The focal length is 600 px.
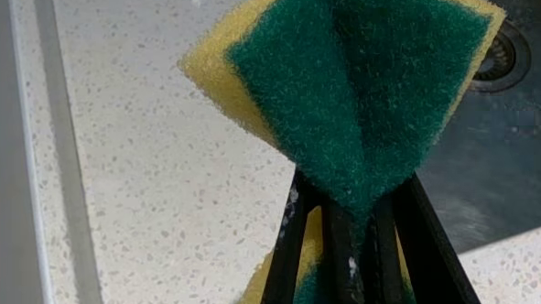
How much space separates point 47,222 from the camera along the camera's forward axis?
0.304m

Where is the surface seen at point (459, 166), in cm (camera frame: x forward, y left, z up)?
(62.6, -20.2, -1.5)

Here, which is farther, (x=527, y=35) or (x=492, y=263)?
(x=527, y=35)

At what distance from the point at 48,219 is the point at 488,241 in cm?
43.2

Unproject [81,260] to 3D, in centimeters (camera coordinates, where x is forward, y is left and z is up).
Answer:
(31.2, 9.8, -5.7)

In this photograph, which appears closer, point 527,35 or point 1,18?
point 1,18

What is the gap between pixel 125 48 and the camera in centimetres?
41.7

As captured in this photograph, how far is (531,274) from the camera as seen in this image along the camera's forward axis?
318mm

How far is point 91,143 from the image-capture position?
1.239ft

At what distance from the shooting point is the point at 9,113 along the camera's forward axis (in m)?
0.313

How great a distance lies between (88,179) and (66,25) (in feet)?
0.414

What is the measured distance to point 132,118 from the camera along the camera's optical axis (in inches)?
15.19

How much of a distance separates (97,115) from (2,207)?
0.131 meters

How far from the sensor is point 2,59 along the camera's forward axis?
330 mm

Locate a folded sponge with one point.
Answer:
(345, 77)

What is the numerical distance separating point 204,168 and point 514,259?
0.188 m

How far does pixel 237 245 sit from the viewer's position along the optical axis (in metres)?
0.337
